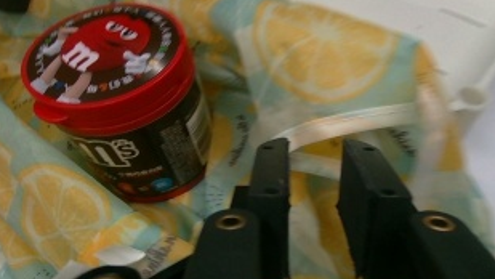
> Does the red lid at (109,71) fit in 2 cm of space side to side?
No.
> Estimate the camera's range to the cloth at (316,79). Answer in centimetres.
Approx. 14.6 cm.
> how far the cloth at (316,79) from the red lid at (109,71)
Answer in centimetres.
Approx. 8.0 cm.
